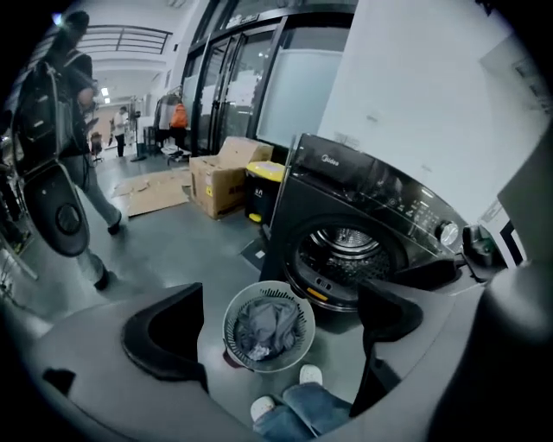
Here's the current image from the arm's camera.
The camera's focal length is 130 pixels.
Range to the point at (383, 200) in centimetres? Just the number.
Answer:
27.1
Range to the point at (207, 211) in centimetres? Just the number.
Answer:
117.7
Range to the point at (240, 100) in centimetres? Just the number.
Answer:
141.1
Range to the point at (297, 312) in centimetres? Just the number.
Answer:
51.1
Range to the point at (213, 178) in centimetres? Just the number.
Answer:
93.3
